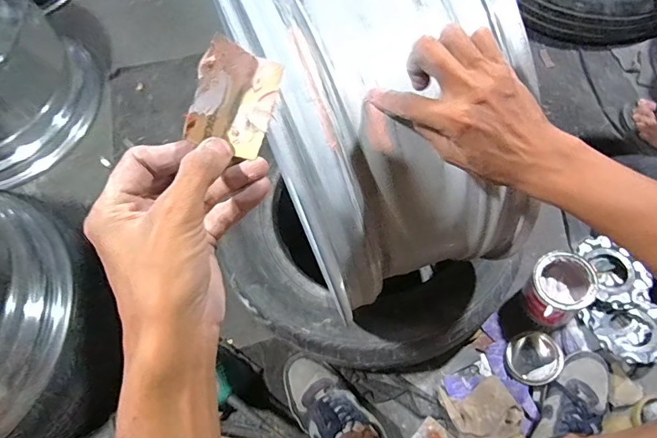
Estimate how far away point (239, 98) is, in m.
0.257
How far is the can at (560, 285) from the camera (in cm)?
77.2
